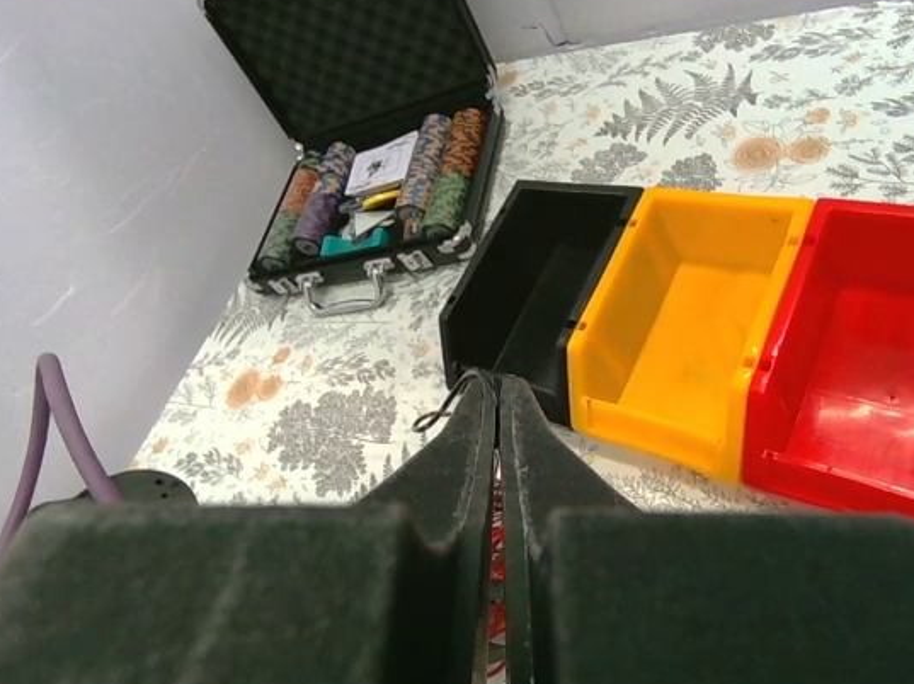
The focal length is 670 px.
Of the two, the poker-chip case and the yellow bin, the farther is the poker-chip case.
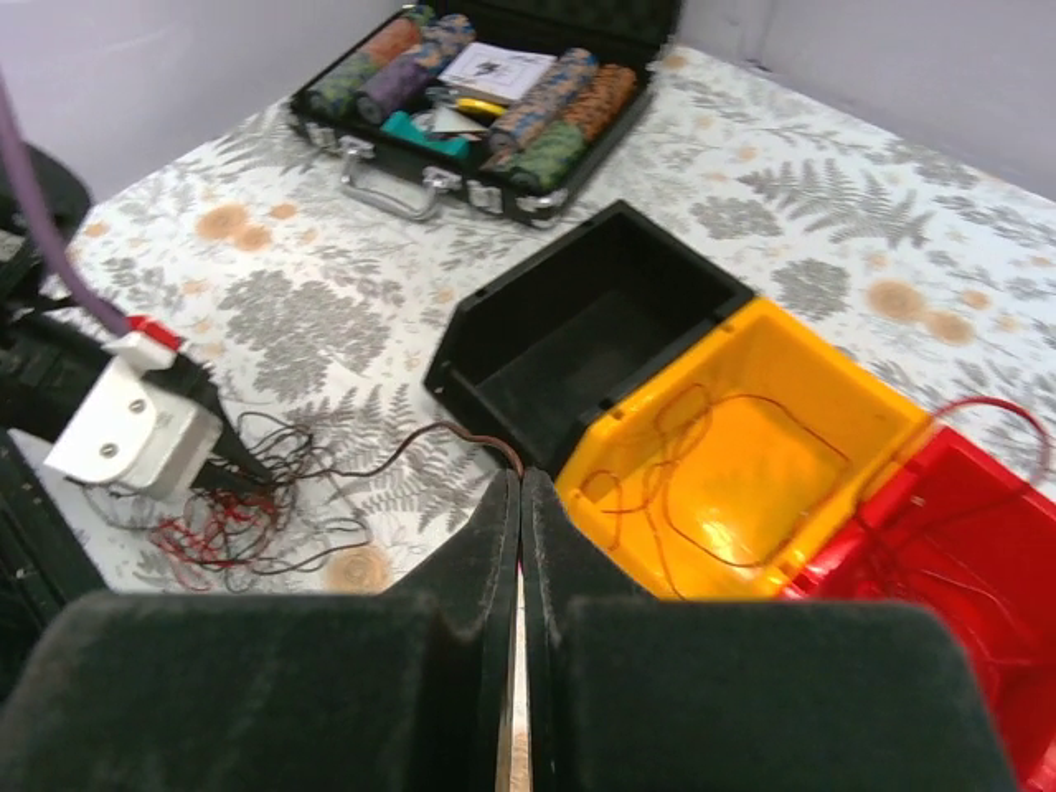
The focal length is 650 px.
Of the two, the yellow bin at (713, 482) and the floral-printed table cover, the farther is the floral-printed table cover.
